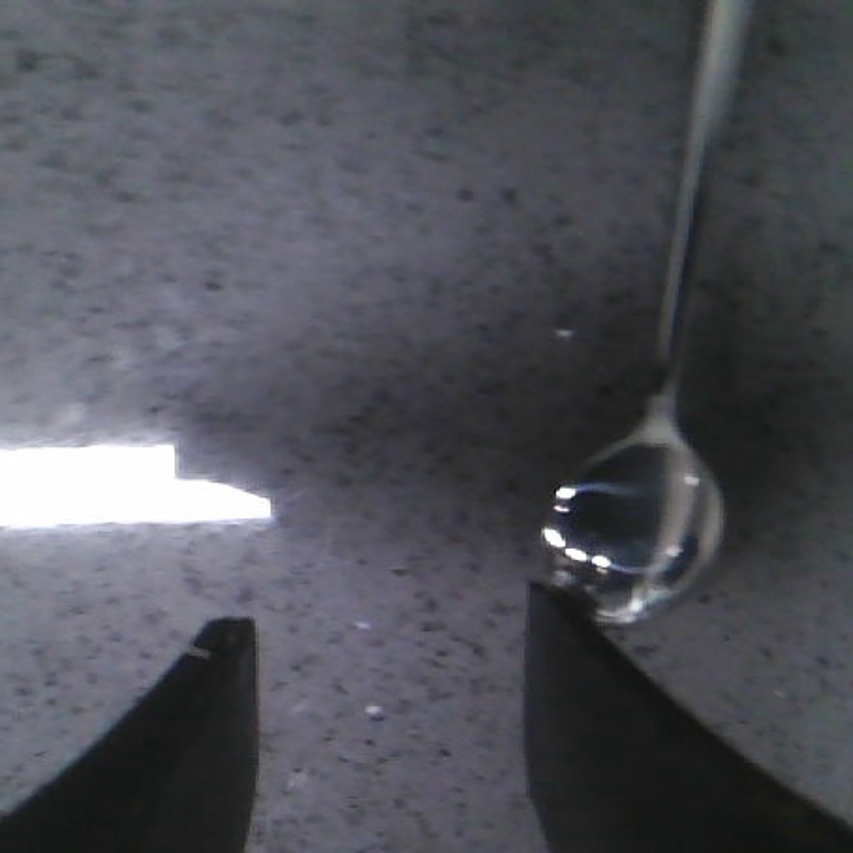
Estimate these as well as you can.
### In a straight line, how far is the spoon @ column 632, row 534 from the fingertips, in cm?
10.0

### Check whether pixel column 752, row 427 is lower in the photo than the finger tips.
no

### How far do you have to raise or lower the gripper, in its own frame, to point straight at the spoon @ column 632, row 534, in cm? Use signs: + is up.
-2.1

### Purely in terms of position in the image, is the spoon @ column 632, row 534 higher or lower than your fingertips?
higher

